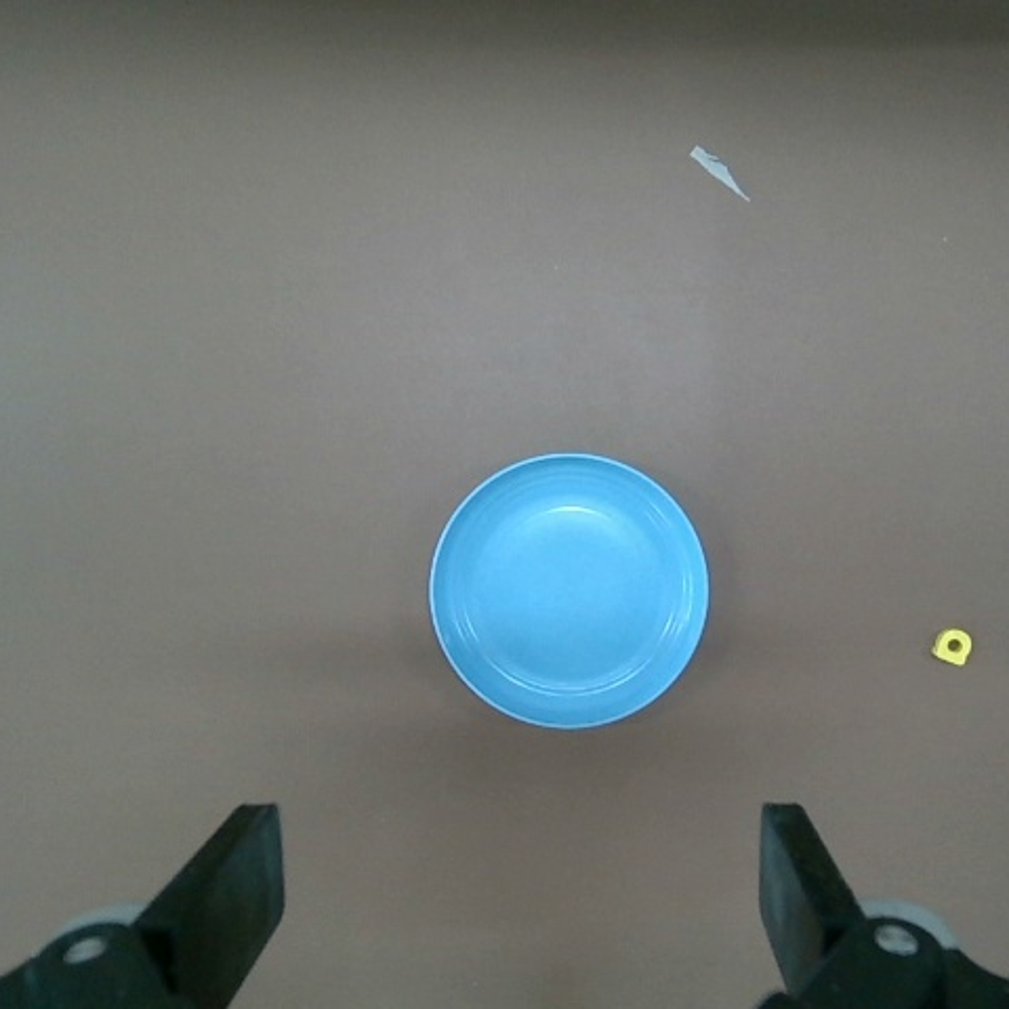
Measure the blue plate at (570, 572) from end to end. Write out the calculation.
Actual size ≈ 19.6 cm
Edge pixels: (472, 494), (667, 689)
Size in pixels = sqrt((667 - 472)^2 + (689 - 494)^2) = 276 px
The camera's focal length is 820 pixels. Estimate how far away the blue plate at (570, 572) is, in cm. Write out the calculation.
Distance from the camera = focal length * actual size / size in pixels = 820 * 19.6 / 276 = 58.2 cm
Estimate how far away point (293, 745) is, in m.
0.606
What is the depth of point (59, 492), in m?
0.589
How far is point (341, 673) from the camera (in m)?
0.603
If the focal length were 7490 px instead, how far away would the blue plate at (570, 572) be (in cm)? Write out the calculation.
Distance from the camera = focal length * actual size / size in pixels = 7490 * 19.6 / 276 = 531.9 cm
